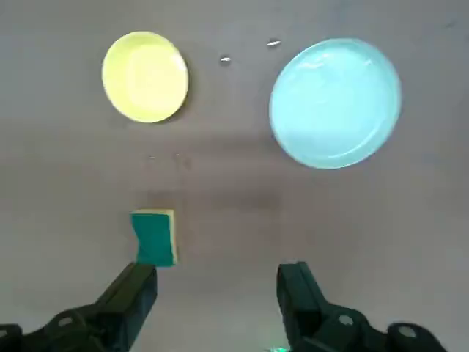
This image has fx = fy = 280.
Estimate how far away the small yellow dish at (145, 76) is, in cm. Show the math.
Actual size ≈ 11.9 cm
Edges: (107, 95), (182, 58)
Size in pixels = √((182 − 107)² + (95 − 58)²) = 84 px
Distance from the camera = focal length × actual size / size in pixels = 280 × 11.9 / 84 = 39.7 cm
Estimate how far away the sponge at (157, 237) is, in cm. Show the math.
Actual size ≈ 6.2 cm
Edges: (139, 239), (174, 236)
Size in pixels = √((174 − 139)² + (239 − 236)²) = 35 px
Distance from the camera = focal length × actual size / size in pixels = 280 × 6.2 / 35 = 49.6 cm
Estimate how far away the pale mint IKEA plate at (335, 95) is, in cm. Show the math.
Actual size ≈ 18.7 cm
Edges: (270, 103), (400, 103)
Size in pixels = 400 − 270 = 130 px
Distance from the camera = focal length × actual size / size in pixels = 280 × 18.7 / 130 = 40.3 cm
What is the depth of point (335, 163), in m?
0.441
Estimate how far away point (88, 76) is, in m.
0.436
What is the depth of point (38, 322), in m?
0.601
